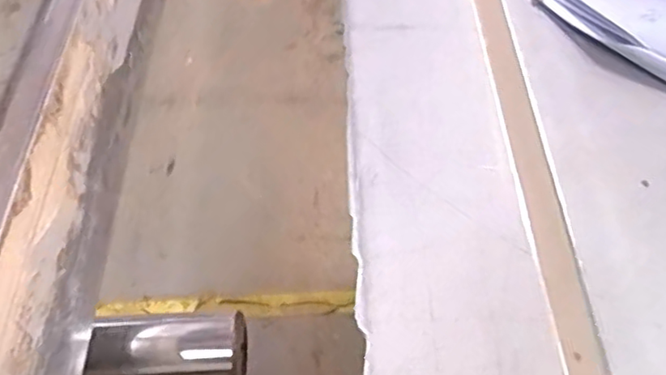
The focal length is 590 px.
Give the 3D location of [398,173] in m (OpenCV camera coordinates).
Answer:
(0.038, -0.008, 0.341)

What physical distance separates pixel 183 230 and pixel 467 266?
1.180 m

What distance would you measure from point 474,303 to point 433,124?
0.121 metres

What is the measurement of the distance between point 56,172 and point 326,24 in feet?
5.139

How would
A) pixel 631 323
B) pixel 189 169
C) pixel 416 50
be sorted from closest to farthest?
pixel 631 323 < pixel 416 50 < pixel 189 169

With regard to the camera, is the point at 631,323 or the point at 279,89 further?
the point at 279,89

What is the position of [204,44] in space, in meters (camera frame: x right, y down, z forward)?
(-0.323, -0.363, 1.530)

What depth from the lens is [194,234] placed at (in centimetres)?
140.5

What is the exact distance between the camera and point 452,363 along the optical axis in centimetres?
27.7

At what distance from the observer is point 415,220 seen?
322mm

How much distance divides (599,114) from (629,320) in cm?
13.7

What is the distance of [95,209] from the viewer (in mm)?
304

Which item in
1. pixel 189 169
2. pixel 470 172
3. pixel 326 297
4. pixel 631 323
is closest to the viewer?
pixel 631 323

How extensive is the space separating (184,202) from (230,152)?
160 millimetres

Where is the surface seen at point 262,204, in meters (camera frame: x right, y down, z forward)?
(-0.163, 0.040, 1.413)

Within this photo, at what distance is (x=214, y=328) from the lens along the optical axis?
0.328m

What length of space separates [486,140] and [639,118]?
0.102m

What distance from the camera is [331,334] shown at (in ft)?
3.806

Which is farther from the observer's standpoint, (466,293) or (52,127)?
(466,293)

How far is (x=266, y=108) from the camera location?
4.950 ft

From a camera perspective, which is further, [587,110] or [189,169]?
[189,169]

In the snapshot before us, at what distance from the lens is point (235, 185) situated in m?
1.432

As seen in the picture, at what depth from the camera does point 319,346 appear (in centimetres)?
115.1
